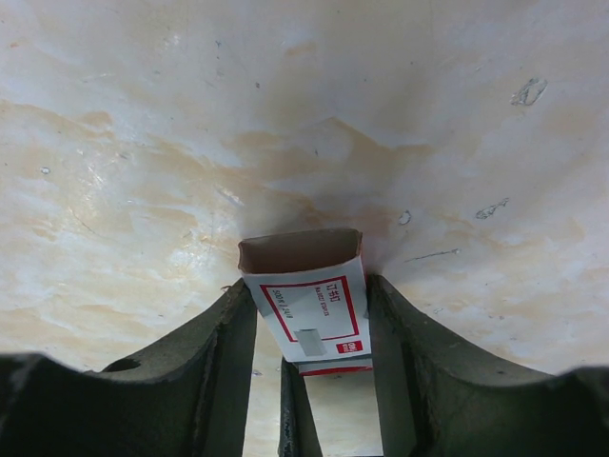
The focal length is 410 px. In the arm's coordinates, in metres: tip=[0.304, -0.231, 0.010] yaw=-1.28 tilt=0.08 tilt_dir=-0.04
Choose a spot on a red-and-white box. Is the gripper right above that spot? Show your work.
Red-and-white box: pixel (300, 267)
Where the gripper would land: (311, 281)
Gap right in the picture ≈ -0.003 m
Gap up in the picture ≈ 0.017 m
Picture right, in the arm's axes = (cos(yaw), sin(yaw)) = (cos(-1.28), sin(-1.28)) = (0.287, -0.958)
Picture up, in the arm's axes = (-sin(yaw), cos(yaw)) = (0.958, 0.287)
Move = gap right × picture right + gap up × picture up = -0.003 × (0.287, -0.958) + 0.017 × (0.958, 0.287) = (0.015, 0.008) m
Target = tip + move = (0.304, -0.231) + (0.015, 0.008) = (0.319, -0.223) m
Distance to move = √(0.015² + 0.008²) = 0.017 m
Lined up (within 0.02 m)? 0.017 < 0.02, so yes
